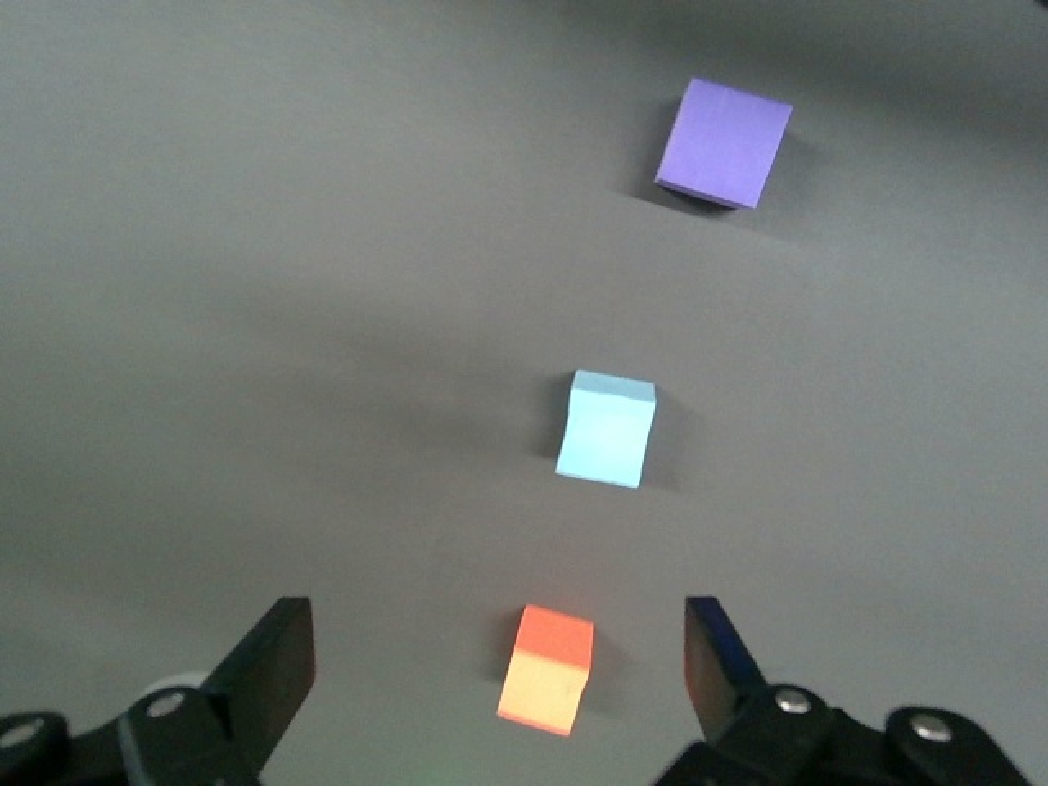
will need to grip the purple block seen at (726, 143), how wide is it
About 0.065 metres.
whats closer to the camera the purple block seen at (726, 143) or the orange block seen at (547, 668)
That's the purple block.
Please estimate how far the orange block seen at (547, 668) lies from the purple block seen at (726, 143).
That's roughly 0.390 metres.
